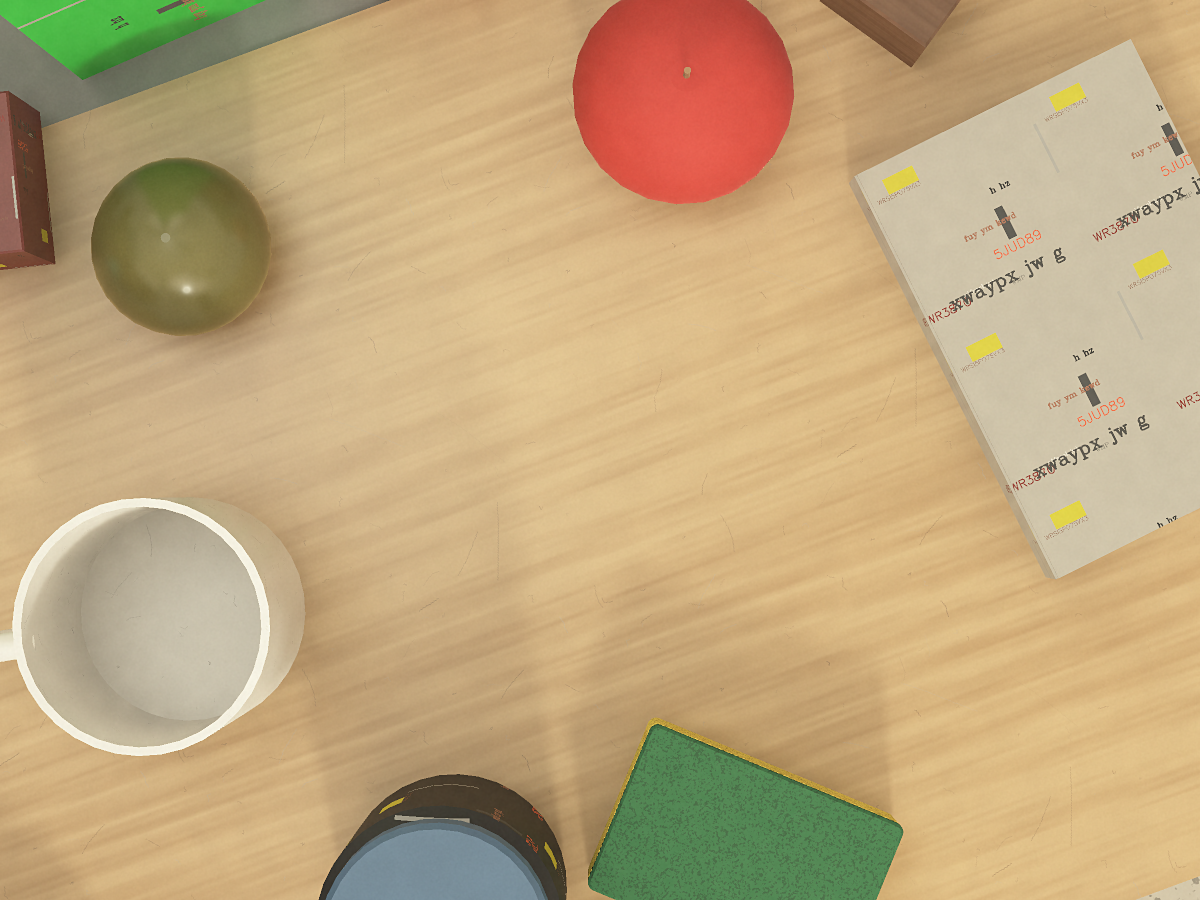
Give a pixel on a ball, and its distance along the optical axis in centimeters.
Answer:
[181, 246], 87.7 centimeters

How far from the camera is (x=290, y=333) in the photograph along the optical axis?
0.94 metres

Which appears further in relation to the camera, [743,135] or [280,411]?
[280,411]

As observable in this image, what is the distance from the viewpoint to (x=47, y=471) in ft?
3.09

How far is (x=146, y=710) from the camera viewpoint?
0.94m

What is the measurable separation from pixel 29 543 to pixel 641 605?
239 mm

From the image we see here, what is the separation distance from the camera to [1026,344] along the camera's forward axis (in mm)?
921

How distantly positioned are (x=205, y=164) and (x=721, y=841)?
317mm

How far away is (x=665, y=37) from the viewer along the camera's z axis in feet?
2.86

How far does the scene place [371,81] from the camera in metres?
0.94

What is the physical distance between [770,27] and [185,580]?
30.7 cm

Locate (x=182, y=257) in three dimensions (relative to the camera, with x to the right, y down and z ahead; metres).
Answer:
(-0.151, -0.070, 0.878)

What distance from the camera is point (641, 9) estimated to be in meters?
0.88

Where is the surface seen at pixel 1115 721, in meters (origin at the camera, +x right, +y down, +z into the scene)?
(0.200, 0.105, 0.941)

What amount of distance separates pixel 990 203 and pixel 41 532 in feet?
1.27

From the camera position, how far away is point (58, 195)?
944 millimetres
